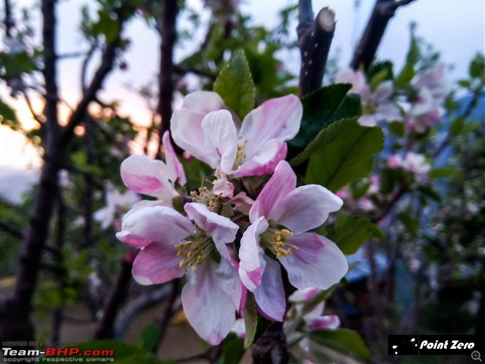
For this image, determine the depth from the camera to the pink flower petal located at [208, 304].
approximately 129 millimeters
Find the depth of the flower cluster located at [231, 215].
approximately 126 millimeters
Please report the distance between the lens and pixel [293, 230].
approximately 130 millimeters
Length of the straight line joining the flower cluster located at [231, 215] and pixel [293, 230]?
approximately 21 millimeters
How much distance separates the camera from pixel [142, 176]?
approximately 142 millimeters
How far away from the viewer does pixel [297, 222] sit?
approximately 128 millimeters
